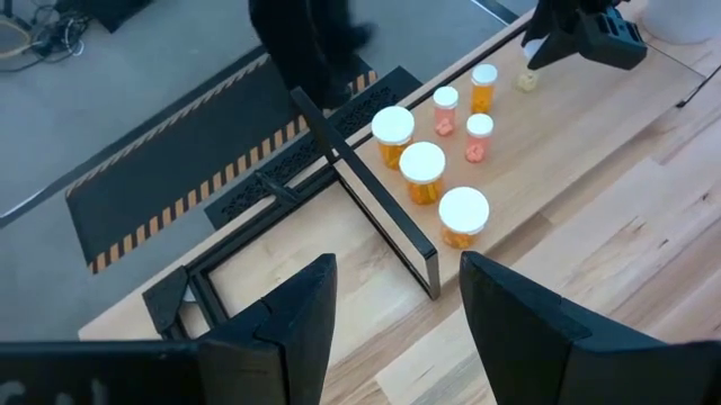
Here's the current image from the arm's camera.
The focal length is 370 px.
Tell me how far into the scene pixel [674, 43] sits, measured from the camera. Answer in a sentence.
The depth of pixel [674, 43] is 496 millimeters.
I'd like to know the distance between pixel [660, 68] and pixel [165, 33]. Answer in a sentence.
The direct distance between pixel [660, 68] and pixel [165, 33] works out to 2329 millimeters.
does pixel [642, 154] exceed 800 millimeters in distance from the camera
no
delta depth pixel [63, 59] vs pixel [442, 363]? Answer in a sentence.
From the viewpoint, pixel [63, 59] is farther than pixel [442, 363] by approximately 1714 millimeters.
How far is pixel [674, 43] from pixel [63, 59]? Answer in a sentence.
Pixel [63, 59] lies at a distance from pixel [674, 43] of about 2777 millimeters.
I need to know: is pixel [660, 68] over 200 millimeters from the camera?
yes
